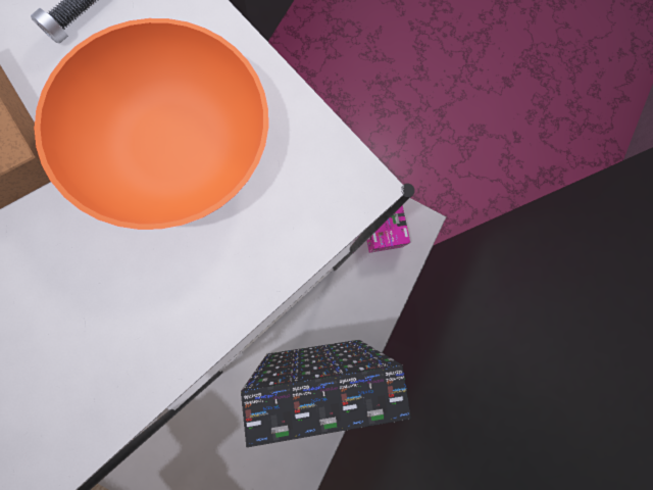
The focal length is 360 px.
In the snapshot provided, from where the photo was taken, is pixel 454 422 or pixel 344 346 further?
pixel 344 346

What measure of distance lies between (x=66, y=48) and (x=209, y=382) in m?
0.518

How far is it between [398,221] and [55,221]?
0.593 meters

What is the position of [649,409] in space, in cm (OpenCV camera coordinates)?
(23.3, 11.9, 26.2)

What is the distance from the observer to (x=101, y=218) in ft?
0.622

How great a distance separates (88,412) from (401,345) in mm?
747

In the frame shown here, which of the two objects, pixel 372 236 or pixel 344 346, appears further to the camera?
pixel 372 236

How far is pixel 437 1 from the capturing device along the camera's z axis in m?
1.923

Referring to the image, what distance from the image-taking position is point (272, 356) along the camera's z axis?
26.16 inches

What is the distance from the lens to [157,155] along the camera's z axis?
227mm

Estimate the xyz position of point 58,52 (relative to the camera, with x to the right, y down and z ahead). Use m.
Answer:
(-0.175, -0.125, 0.237)

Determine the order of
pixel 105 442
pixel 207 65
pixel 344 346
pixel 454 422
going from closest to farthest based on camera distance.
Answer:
pixel 105 442 < pixel 207 65 < pixel 454 422 < pixel 344 346

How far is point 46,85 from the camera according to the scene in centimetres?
19.9

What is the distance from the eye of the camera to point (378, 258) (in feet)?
2.530

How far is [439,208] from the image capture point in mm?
1738

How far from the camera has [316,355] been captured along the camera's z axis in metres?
0.600

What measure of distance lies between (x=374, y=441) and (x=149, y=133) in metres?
0.709
